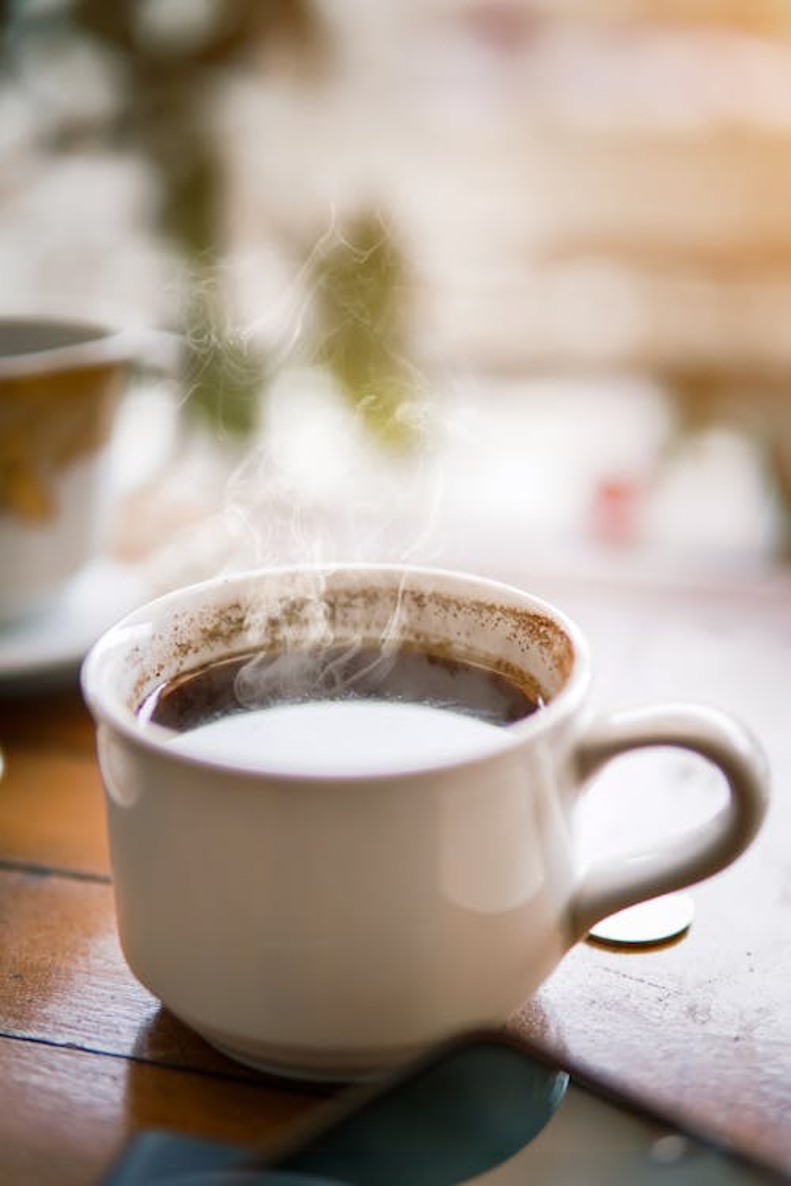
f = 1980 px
<question>What is the distance between the white ceramic mug located at column 377, row 849 and the mug rim located at column 260, row 770, measured point to point? Tell me briefly.</question>
<answer>roughly 23 mm</answer>
<question>Work out how long the mug rim located at column 260, row 770 is. Tell me briefly.</question>
<answer>Best guess, 85 mm.</answer>
<question>How wide is the mug handle, so I know how far to open the claw? Tell me briefly.</question>
<answer>Maybe 33 mm.</answer>
<question>Determine whether the white ceramic mug located at column 377, row 849 is wider than 70 mm. Answer yes or no.</question>
<answer>Yes.</answer>
<question>Please tell me the depth of the white ceramic mug located at column 377, row 849 as seen from the camera. Answer in a sentence.</question>
<answer>It's roughly 315 mm from the lens.</answer>
<question>Distance of the mug handle from the lens? Tell me briefly.</question>
<answer>344 mm from the camera.</answer>
